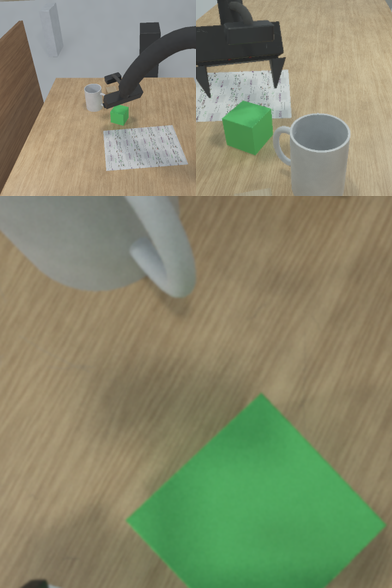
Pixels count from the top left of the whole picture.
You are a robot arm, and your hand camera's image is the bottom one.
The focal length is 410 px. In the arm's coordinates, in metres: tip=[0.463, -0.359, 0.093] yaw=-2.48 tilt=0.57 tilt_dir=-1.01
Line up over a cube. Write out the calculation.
Cube: at (257, 525)
Going straight down, the gripper lands at: (257, 550)
Offset right in the image ≈ 0.000 m
Offset up in the image ≈ 0.008 m
Image right, in the arm's axes = (cos(yaw), sin(yaw)) = (cos(-2.48), sin(-2.48)) = (-0.789, -0.614)
Image up, in the arm's axes = (-sin(yaw), cos(yaw)) = (0.614, -0.789)
Move = offset right × image right + offset up × image up = 0.000 × (-0.789, -0.614) + 0.008 × (0.614, -0.789) = (0.005, -0.006) m
Target = tip + move = (0.463, -0.359) + (0.005, -0.006) = (0.468, -0.365) m
Distance to move = √(0.005² + (-0.006)²) = 0.008 m
Lined up to begin with (within 0.02 m)? 0.008 < 0.02, so yes
